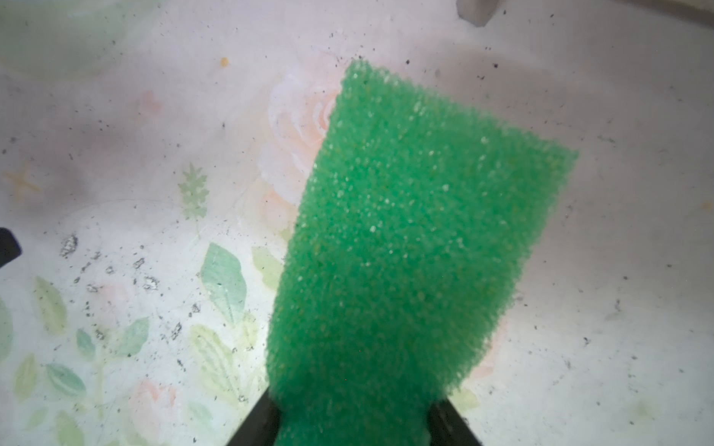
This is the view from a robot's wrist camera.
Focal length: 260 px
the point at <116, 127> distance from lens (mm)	181
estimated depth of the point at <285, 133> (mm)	169
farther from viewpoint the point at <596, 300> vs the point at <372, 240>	point at <596, 300>
